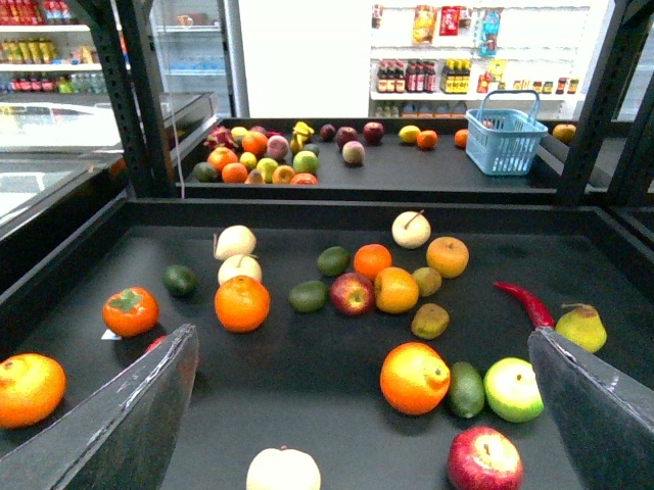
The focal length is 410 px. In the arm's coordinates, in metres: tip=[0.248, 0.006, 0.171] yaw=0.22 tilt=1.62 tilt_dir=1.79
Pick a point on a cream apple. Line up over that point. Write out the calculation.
Cream apple: at (283, 472)
Where the gripper would land: below the picture
Gap right in the picture ≈ -0.068 m
Gap up in the picture ≈ 0.204 m
Picture right, in the arm's axes = (cos(yaw), sin(yaw)) = (cos(0.22), sin(0.22)) = (0.976, 0.218)
Picture up, in the arm's axes = (-sin(yaw), cos(yaw)) = (-0.218, 0.976)
Move = gap right × picture right + gap up × picture up = -0.068 × (0.976, 0.218) + 0.204 × (-0.218, 0.976) = (-0.111, 0.184) m
Target = tip + move = (0.248, 0.006) + (-0.111, 0.184) = (0.137, 0.190) m
Length of the move = √((-0.111)² + 0.184²) = 0.215 m
Lined up before moving (within 0.02 m)? 0.215 ≥ 0.02, so no
